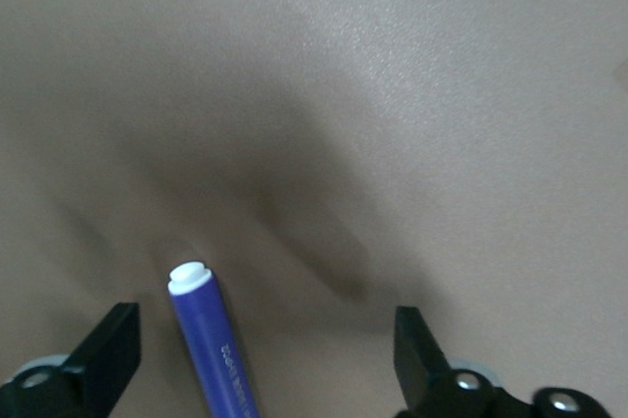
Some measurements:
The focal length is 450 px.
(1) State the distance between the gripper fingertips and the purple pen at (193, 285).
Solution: 0.033m.
